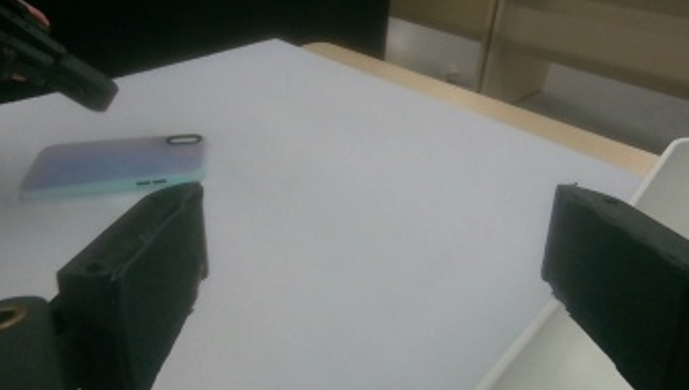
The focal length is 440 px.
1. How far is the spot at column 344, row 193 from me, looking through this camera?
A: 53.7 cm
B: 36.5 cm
B: 36.5 cm
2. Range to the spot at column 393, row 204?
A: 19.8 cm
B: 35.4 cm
B: 35.4 cm
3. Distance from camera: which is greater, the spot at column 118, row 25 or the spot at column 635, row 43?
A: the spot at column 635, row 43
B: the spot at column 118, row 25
A: the spot at column 635, row 43
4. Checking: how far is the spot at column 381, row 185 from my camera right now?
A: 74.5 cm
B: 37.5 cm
B: 37.5 cm
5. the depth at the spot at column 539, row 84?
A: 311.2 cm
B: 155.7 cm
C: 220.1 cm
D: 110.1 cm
C: 220.1 cm
